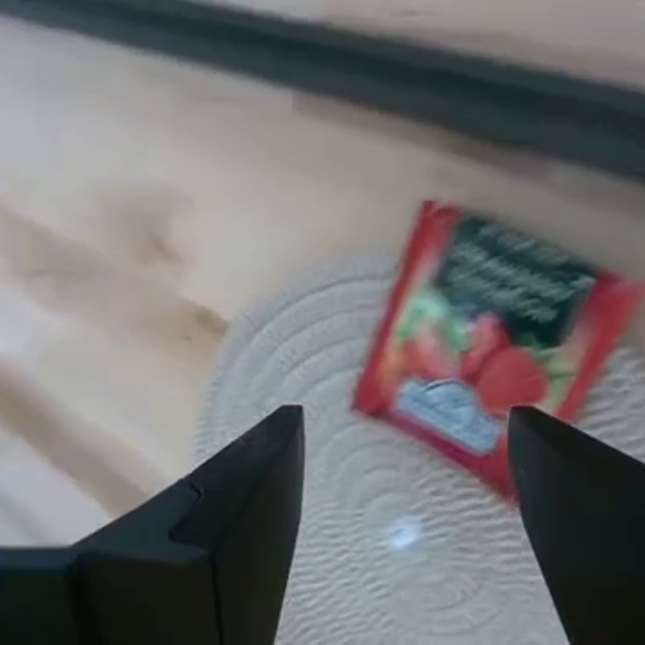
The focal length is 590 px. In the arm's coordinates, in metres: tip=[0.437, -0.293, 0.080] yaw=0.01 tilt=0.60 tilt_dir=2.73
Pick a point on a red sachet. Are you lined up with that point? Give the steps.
Red sachet: pixel (497, 344)
Spot straight below the gripper: (517, 365)
Gap right in the picture: about -0.006 m
Gap up in the picture: about 0.005 m
Picture right, in the arm's axes = (cos(yaw), sin(yaw)) = (cos(0.01), sin(0.01)) = (1.000, 0.010)
Picture up, in the arm's axes = (-sin(yaw), cos(yaw)) = (-0.010, 1.000)
Move = gap right * picture right + gap up * picture up = -0.006 * (1.000, 0.010) + 0.005 * (-0.010, 1.000) = (-0.006, 0.005) m
Goal = tip + move = (0.437, -0.293) + (-0.006, 0.005) = (0.431, -0.288) m
Length of the move = sqrt((-0.006)^2 + 0.005^2) = 0.008 m
Lined up (within 0.02 m)? 0.008 < 0.02, so yes
